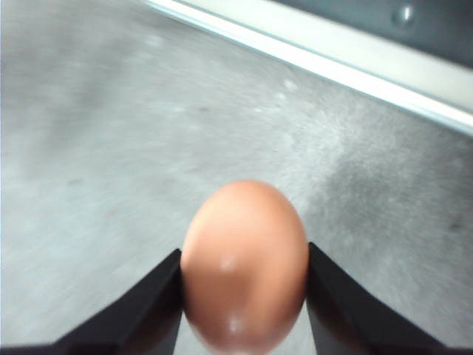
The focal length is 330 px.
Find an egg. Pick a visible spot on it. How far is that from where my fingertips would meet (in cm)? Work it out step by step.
Where the fingertips would meet: pixel (245, 256), depth ≈ 12.3 cm
Egg: pixel (245, 255), depth ≈ 9.9 cm
Forward = object depth - fingertip depth = 9.9 - 12.3 = -2.4 cm
Right of the fingertips ≈ 0.0 cm
Down from the fingertips ≈ -0.6 cm
Total distance = sqrt(forward^2 + right^2 + down^2) = sqrt((-2.4)^2 + 0.0^2 + (-0.6)^2) = 2.5 cm
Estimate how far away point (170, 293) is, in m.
0.097
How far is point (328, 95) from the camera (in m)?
0.247
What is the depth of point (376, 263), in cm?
21.8
